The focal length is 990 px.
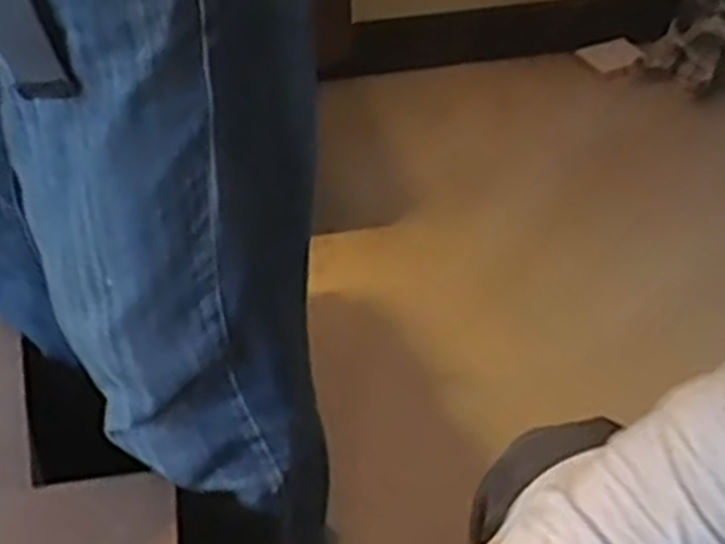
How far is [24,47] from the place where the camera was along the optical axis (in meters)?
0.519

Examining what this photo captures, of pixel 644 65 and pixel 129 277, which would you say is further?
pixel 644 65

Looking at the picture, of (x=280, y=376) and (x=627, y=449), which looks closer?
(x=627, y=449)

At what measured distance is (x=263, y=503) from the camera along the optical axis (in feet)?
2.384

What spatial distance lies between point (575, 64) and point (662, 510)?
1.264 metres

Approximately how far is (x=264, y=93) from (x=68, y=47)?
14.2 cm

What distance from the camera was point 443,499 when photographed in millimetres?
1179

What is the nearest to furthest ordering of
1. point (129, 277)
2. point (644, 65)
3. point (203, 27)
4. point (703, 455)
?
1. point (703, 455)
2. point (203, 27)
3. point (129, 277)
4. point (644, 65)

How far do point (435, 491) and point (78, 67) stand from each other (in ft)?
2.582

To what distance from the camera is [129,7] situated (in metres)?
0.514

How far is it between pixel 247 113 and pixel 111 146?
10.4cm

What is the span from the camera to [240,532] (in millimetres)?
859

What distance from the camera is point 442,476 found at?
3.927 ft

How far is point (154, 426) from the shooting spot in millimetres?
686

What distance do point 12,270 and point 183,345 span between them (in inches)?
9.15

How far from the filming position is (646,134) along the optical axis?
1.641 m

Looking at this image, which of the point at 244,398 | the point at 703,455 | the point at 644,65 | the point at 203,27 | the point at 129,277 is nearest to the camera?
the point at 703,455

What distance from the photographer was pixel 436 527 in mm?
1155

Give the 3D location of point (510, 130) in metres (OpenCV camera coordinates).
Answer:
(0.243, -0.234, 1.643)

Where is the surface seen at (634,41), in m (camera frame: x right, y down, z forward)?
(0.441, -0.376, 1.627)

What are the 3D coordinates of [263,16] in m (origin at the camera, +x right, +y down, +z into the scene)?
(-0.060, -0.154, 0.587)

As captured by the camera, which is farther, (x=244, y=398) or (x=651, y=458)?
(x=244, y=398)

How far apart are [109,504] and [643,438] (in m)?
0.381
